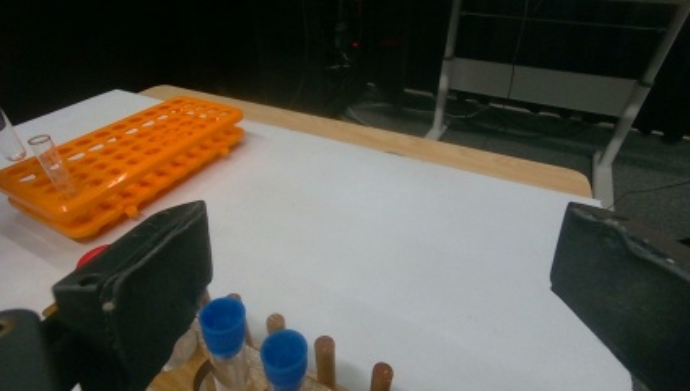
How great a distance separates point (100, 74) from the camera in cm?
125.8

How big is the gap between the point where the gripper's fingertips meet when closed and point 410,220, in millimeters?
256

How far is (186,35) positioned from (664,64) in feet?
7.157

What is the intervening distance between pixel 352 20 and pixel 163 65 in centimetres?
107.5

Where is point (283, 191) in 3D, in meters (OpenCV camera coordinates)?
(-0.068, -0.004, 0.402)

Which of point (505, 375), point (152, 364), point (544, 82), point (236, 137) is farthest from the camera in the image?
point (544, 82)

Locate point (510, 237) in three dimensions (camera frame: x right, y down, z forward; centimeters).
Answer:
(15.9, 4.0, 33.9)

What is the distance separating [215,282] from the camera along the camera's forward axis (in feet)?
0.980

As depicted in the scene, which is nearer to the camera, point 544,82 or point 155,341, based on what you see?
point 155,341

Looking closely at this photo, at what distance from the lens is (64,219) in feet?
1.008

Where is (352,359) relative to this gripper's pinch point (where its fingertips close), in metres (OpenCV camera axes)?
(-0.003, 0.107, 0.132)

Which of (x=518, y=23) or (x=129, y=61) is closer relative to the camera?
(x=129, y=61)

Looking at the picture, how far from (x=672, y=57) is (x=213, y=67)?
210.5 centimetres

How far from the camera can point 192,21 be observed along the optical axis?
1.587 m

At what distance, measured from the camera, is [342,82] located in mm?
2024

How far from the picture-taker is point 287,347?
0.425 ft

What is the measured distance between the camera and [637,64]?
1.573m

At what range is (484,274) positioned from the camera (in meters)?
0.303

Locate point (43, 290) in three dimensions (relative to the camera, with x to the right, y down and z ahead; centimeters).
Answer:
(-25.1, 8.0, 29.2)

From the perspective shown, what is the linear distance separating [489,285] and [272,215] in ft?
0.709

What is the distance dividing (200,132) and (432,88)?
1.989 meters

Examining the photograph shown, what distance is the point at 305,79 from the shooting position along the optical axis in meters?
1.683

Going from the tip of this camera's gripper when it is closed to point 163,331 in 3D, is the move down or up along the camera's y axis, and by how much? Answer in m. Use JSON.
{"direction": "down", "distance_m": 0.020}

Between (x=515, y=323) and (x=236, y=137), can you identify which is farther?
(x=236, y=137)

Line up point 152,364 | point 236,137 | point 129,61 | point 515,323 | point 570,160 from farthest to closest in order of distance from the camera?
point 570,160, point 129,61, point 236,137, point 515,323, point 152,364

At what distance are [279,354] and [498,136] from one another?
1920 millimetres

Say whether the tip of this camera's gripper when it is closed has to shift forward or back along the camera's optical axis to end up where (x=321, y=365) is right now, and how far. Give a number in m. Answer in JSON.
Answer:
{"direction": "forward", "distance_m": 0.067}
